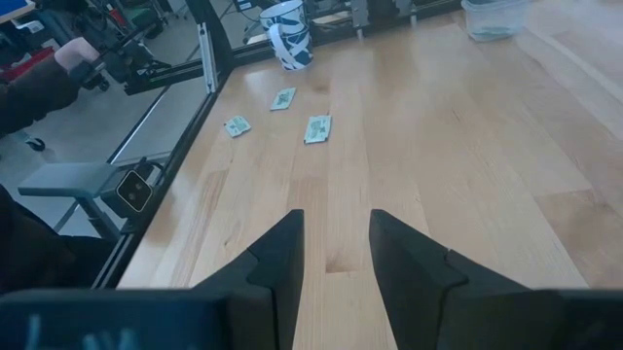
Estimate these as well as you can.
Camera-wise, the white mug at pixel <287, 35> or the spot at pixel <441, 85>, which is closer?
spot at pixel <441, 85>
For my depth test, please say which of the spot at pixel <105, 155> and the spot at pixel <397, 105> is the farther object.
spot at pixel <105, 155>
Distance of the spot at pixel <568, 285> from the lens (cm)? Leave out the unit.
21.7
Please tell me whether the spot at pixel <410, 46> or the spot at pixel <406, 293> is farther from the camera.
spot at pixel <410, 46>
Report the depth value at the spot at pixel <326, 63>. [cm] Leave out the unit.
60.8
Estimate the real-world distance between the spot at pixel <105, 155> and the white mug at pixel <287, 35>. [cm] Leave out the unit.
243.9
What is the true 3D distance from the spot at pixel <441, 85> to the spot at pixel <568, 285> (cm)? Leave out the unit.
30.4
